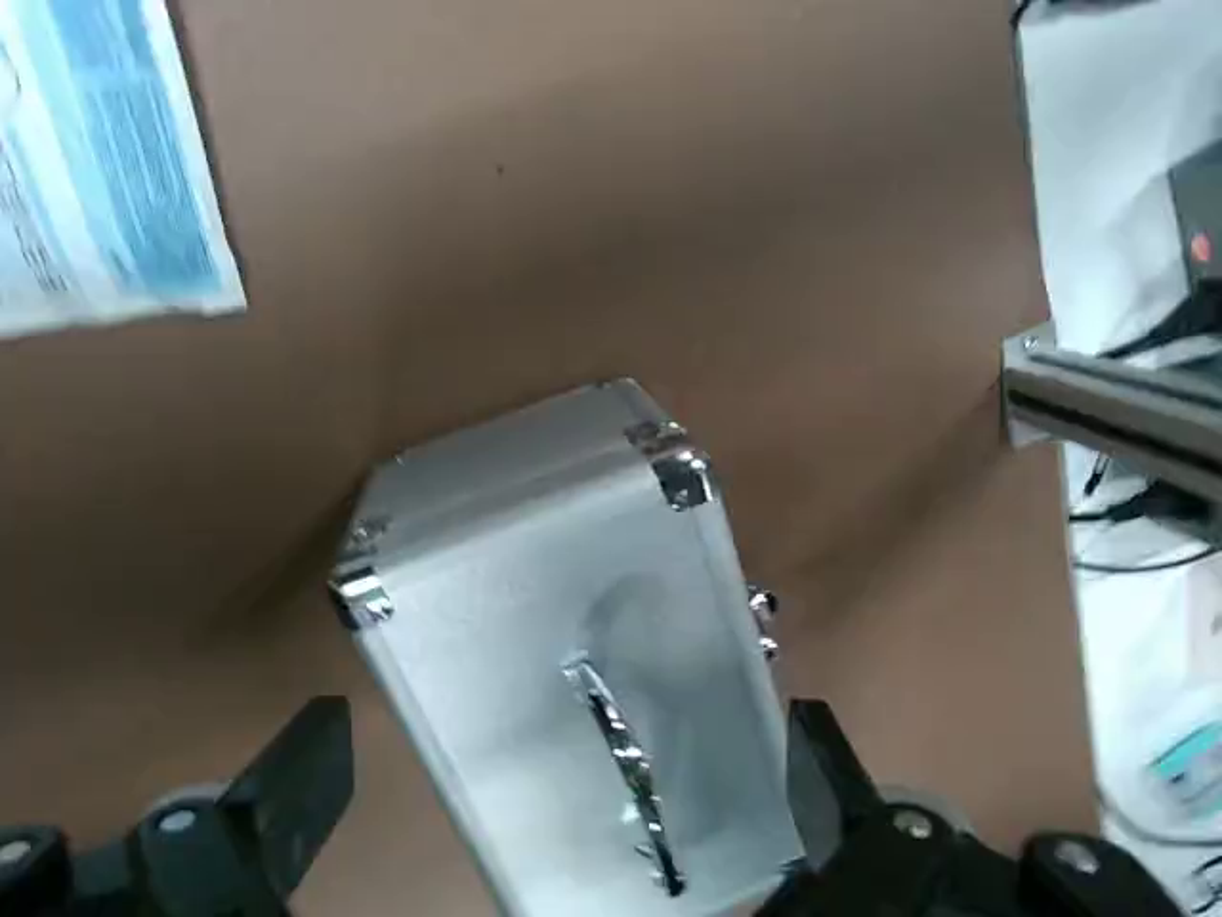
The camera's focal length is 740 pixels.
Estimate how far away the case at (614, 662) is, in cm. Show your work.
True size ≈ 15.1 cm
Endpoints: (410, 736), (754, 613)
Apparent size = √((754 - 410)² + (736 - 613)²) = 365 px
Depth = focal length × true size / apparent size = 740 × 15.1 / 365 = 30.6 cm
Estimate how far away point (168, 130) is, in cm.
34.2
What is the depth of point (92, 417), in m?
0.38
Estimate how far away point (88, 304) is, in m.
0.36
